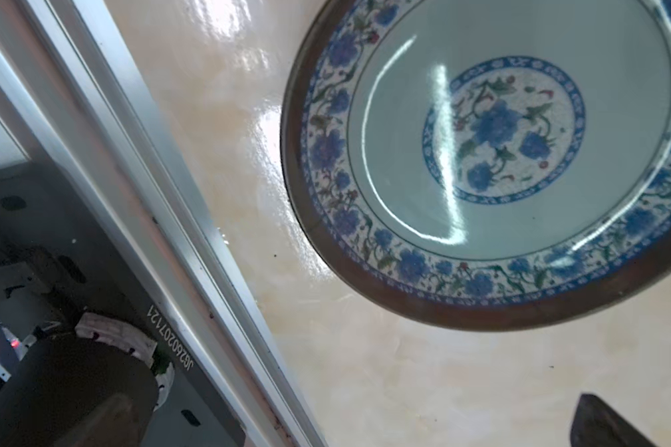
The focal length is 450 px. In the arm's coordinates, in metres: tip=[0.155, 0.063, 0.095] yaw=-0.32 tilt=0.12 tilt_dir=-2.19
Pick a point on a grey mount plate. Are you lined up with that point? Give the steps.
Grey mount plate: pixel (56, 239)
Going straight down, the gripper lands at: (355, 184)
Gap right in the image ≈ -0.120 m
Gap up in the image ≈ -0.029 m
Image right, in the arm's axes = (cos(yaw), sin(yaw)) = (cos(-0.32), sin(-0.32)) = (0.949, -0.315)
Image up, in the arm's axes = (-sin(yaw), cos(yaw)) = (0.315, 0.949)
Move = gap right × image right + gap up × image up = -0.120 × (0.949, -0.315) + (-0.029) × (0.315, 0.949) = (-0.123, 0.010) m
Goal = tip + move = (0.155, 0.063) + (-0.123, 0.010) = (0.032, 0.073) m
Distance to move = √((-0.123)² + 0.010²) = 0.123 m
Lined up (within 0.02 m)? 0.123 ≥ 0.02, so no
